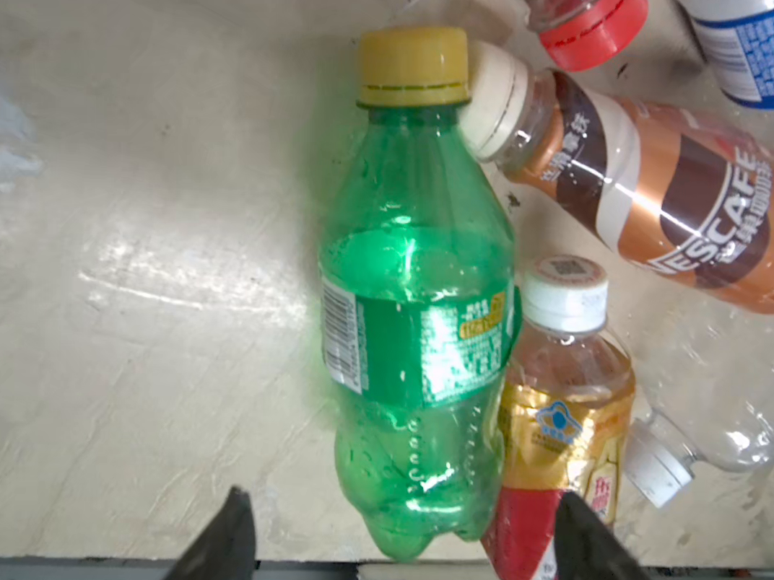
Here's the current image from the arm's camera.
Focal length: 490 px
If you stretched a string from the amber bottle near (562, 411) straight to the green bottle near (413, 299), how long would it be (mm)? 84
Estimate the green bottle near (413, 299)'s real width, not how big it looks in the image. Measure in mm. 55
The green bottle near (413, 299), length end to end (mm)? 146
